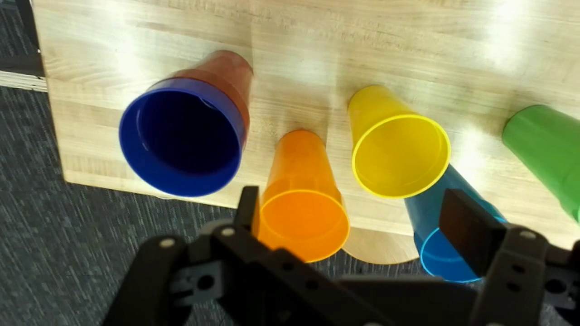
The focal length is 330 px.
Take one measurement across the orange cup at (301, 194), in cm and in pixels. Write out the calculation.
Real size ≈ 7.9 cm
Endpoints: (267, 183), (344, 208)
Size in pixels = √((344 - 267)² + (208 - 183)²) = 81 px
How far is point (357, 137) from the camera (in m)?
0.295
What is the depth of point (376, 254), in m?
0.955
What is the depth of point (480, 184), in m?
0.461
